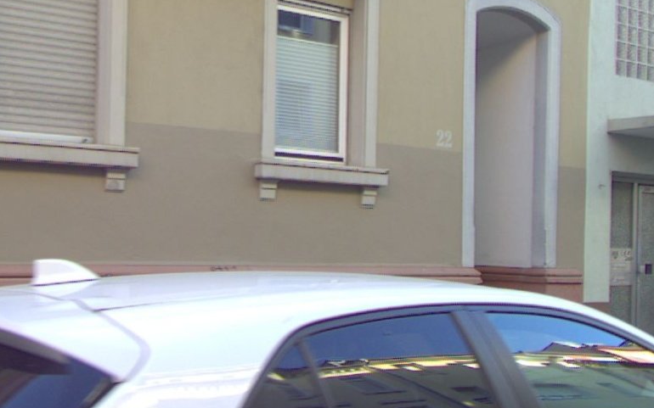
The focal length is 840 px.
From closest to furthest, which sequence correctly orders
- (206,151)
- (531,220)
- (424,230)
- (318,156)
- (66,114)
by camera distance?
(66,114) → (206,151) → (318,156) → (424,230) → (531,220)

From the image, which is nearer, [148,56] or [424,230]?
[148,56]

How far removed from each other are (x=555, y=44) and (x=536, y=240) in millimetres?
2048

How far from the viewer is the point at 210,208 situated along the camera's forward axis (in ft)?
22.0

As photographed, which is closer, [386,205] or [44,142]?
[44,142]

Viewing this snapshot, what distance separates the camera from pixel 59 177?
19.1ft

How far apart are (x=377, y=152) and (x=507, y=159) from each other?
8.02 feet

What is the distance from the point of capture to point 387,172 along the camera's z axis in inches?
317

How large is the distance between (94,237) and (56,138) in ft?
2.59

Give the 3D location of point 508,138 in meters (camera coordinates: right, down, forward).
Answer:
(1.91, -0.68, 9.86)

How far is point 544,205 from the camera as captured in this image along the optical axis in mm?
9597

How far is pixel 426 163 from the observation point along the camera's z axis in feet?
27.6

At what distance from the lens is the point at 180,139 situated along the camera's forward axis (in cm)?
652

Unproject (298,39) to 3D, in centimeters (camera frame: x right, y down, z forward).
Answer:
(-28, -143, 772)

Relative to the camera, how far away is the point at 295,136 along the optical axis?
766cm

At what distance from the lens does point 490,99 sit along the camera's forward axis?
10.1 m

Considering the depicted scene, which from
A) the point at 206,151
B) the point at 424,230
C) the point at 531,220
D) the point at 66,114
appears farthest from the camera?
the point at 531,220

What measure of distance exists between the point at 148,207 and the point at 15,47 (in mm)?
1524

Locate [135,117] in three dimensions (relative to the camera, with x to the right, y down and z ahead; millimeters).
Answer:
(-1446, -638, 6227)

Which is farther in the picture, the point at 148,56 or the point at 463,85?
the point at 463,85

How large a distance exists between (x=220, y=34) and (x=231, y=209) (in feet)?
4.51

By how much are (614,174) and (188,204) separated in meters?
6.14

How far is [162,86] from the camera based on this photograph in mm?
6400
